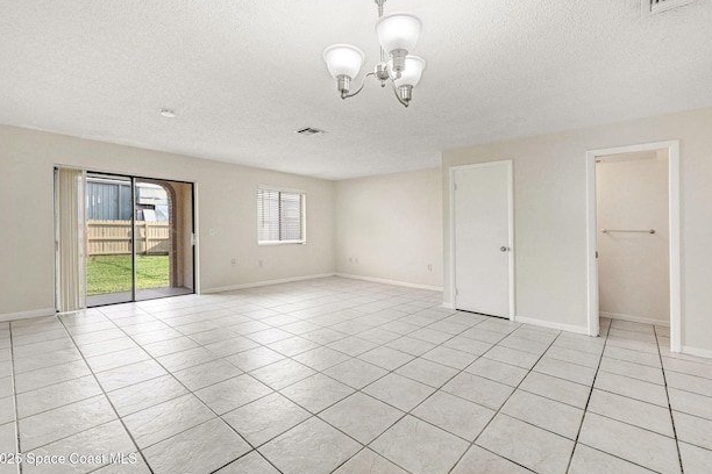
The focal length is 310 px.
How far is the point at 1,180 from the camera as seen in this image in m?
3.86

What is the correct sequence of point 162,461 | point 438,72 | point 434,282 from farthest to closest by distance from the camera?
1. point 434,282
2. point 438,72
3. point 162,461

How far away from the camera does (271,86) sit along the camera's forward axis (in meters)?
2.74

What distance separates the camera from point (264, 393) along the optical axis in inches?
92.1

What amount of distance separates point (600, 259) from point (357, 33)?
4.57 metres

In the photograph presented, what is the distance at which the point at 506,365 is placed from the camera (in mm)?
2845

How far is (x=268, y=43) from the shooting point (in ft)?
6.86

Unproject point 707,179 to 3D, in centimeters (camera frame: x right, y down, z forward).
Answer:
(342, -56, 311)

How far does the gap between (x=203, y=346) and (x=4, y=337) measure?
7.38 ft

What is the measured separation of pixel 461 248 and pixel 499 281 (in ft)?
2.31

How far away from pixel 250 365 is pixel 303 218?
5.14m

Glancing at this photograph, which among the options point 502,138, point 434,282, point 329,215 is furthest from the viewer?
point 329,215

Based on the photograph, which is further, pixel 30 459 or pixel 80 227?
pixel 80 227

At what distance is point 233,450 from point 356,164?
201 inches

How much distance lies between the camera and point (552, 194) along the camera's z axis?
13.1 feet

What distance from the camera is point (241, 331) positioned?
3724 millimetres

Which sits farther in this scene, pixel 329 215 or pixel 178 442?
pixel 329 215

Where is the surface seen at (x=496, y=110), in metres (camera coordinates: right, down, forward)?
(1.46, -1.32, 3.29)

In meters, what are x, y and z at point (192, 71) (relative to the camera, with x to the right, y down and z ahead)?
(-1.30, -1.32, 2.47)

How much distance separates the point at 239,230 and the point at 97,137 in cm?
267

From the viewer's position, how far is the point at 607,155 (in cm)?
365

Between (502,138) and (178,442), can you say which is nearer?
(178,442)

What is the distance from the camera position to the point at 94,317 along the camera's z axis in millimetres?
4207
